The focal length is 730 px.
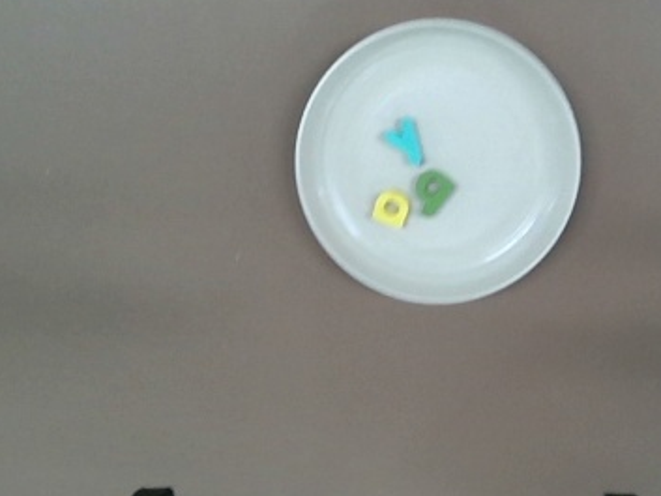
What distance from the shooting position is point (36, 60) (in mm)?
550

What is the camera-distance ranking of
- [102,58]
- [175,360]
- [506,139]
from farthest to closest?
[175,360] > [102,58] > [506,139]

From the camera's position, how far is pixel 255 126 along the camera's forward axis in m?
0.54

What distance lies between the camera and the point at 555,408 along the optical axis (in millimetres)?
554

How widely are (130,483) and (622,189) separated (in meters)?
0.47

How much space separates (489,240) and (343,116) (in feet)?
0.46

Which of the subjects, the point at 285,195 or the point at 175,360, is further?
the point at 175,360

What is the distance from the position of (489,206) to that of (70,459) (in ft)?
1.33

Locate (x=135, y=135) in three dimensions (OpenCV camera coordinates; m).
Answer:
(-0.139, -0.082, 0.553)

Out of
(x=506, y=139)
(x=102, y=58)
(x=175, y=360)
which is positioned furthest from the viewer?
(x=175, y=360)

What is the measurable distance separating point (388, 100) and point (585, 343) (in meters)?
0.24

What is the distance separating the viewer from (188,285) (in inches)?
22.80

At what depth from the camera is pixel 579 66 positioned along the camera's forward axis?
1.597 ft

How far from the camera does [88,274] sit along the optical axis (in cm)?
58.9

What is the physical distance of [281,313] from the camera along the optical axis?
572 mm

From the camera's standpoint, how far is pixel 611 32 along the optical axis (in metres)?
0.48

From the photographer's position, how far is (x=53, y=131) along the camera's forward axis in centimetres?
56.3

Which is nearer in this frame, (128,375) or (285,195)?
(285,195)

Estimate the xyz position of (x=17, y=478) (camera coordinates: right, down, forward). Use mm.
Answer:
(-258, 193, 650)

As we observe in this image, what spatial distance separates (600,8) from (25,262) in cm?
46.6

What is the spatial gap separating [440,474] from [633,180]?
11.06 inches

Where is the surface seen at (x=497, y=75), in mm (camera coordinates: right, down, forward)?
(115, -120, 491)

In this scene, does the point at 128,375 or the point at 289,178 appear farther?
the point at 128,375
